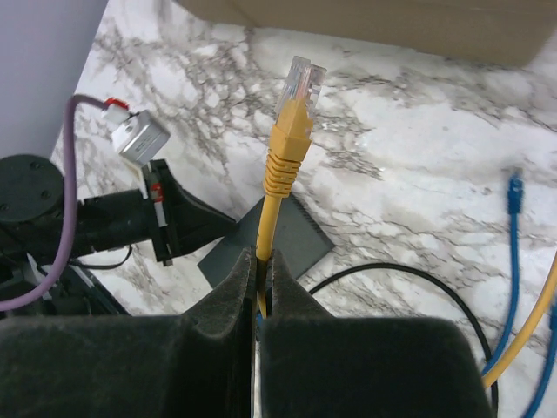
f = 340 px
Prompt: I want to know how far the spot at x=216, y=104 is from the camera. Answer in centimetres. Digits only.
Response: 47.3

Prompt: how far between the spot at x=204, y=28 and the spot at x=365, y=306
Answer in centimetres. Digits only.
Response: 43.2

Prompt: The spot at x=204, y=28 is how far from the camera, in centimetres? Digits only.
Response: 48.3

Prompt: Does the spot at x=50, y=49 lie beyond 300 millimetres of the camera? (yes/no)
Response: Yes

